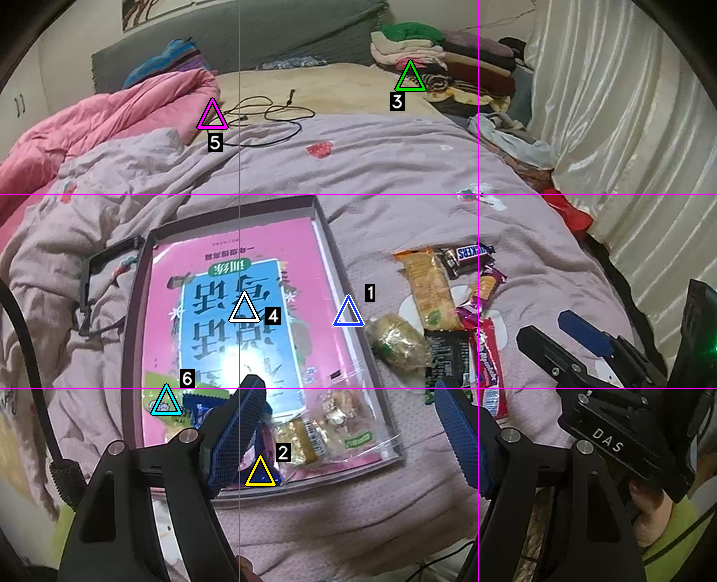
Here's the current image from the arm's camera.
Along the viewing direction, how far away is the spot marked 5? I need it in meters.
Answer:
0.636 metres
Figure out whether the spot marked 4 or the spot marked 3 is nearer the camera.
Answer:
the spot marked 4
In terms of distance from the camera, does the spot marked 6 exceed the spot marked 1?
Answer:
no
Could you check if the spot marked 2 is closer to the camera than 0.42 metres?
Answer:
yes
